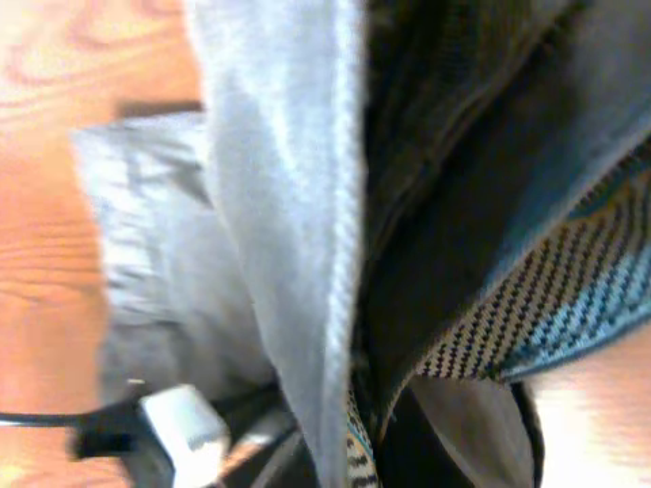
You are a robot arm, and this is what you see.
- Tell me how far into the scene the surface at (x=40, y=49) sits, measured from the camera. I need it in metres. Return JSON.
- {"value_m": 0.467}
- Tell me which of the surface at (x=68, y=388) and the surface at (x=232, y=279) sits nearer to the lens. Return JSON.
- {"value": "surface at (x=232, y=279)"}
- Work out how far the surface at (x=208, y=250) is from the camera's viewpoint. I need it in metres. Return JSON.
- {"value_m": 0.370}
